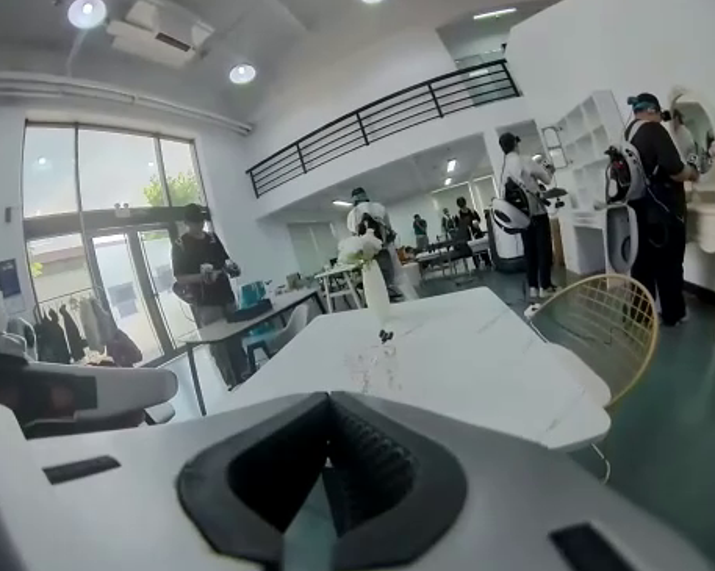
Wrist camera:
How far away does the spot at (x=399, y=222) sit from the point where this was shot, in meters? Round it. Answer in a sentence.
The depth of the spot at (x=399, y=222) is 6.26 meters.
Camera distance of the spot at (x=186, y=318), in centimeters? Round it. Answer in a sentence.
The camera is separated from the spot at (x=186, y=318) by 368 centimeters.
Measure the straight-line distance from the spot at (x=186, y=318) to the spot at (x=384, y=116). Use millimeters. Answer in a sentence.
The spot at (x=384, y=116) lies at a distance from the spot at (x=186, y=318) of about 5293 millimeters.
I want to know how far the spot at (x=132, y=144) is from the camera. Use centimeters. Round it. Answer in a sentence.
The distance from the camera to the spot at (x=132, y=144) is 282 centimeters.
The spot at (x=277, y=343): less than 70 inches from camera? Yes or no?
Yes
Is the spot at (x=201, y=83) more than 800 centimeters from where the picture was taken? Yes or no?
No
